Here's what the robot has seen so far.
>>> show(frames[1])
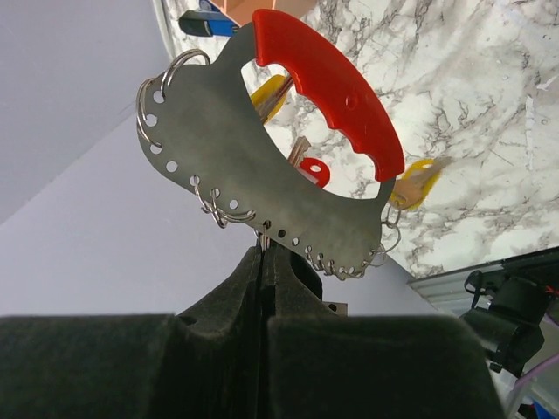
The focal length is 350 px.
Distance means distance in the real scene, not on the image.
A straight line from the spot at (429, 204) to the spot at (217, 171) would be 47.4cm long.
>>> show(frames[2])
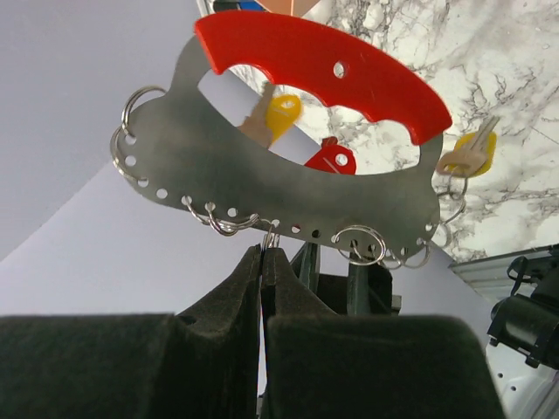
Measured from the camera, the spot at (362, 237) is 16.1cm away.
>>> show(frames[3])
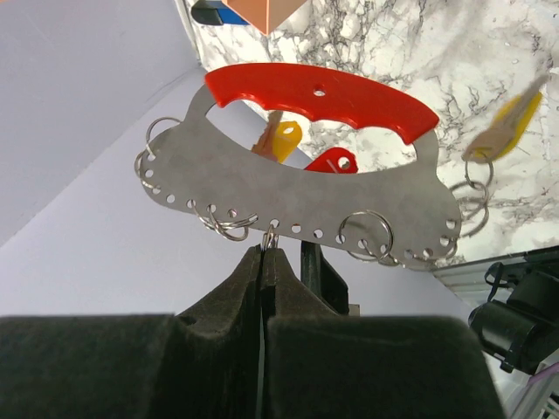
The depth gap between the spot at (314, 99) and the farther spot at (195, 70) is 70.6cm.
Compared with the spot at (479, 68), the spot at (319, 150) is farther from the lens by 38.7cm.
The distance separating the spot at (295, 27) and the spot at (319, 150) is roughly 28.0cm.
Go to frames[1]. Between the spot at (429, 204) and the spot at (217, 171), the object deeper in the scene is the spot at (429, 204).
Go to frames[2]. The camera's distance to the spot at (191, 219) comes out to 77.9cm.
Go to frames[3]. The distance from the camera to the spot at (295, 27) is 47.0cm.
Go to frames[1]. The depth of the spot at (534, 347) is 44.4cm.
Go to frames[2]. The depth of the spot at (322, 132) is 71.9cm.
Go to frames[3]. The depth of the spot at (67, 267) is 73.6cm.
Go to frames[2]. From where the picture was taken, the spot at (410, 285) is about 75.2cm away.
